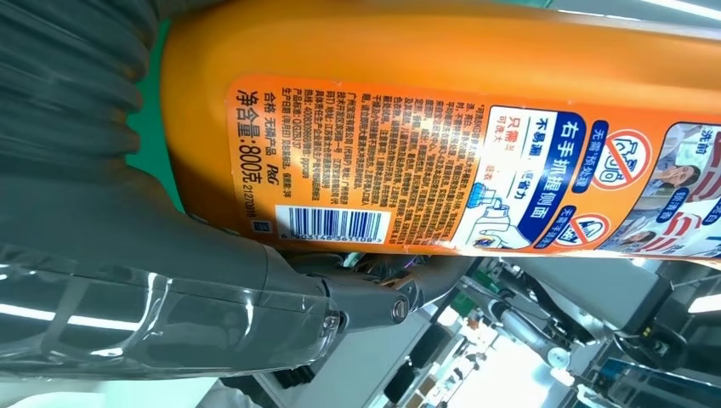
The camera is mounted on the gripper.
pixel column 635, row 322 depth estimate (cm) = 113
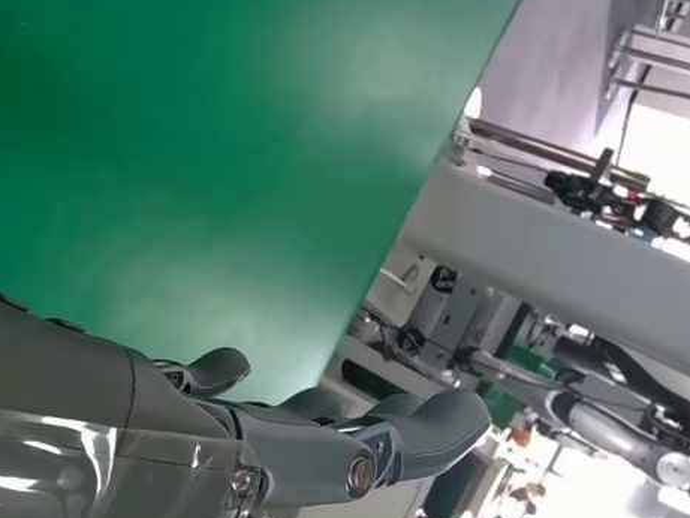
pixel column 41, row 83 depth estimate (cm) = 32
